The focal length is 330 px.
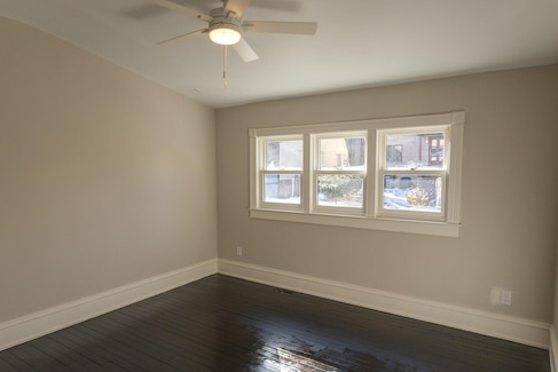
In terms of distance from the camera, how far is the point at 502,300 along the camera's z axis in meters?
3.09

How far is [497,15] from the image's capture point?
2.33 meters

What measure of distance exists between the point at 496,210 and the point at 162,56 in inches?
139

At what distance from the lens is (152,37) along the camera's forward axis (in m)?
3.05

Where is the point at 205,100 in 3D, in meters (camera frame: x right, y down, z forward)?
(-1.02, -1.17, 4.62)

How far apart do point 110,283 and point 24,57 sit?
240 centimetres

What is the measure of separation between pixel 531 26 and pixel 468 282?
7.15ft

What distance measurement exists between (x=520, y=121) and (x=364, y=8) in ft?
5.74

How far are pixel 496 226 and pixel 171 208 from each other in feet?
12.0

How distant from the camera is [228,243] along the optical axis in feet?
16.3

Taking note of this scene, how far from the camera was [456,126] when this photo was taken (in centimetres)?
325

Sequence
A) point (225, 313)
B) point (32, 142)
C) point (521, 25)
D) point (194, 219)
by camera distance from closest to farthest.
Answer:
point (521, 25) → point (32, 142) → point (225, 313) → point (194, 219)

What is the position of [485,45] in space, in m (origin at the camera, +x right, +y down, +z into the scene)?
(1.59, -1.08, 2.70)

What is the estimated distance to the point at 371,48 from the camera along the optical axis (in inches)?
114

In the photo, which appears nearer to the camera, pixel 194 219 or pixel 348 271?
pixel 348 271

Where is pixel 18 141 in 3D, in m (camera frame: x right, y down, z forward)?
(-2.36, -0.40, 2.95)

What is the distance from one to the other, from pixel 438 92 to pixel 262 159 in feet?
7.57

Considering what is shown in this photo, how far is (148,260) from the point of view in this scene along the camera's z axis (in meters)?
4.07

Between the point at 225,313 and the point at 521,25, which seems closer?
the point at 521,25

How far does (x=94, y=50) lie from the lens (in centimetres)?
342

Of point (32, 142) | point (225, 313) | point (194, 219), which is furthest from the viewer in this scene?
point (194, 219)

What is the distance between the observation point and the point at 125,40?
3.17 metres
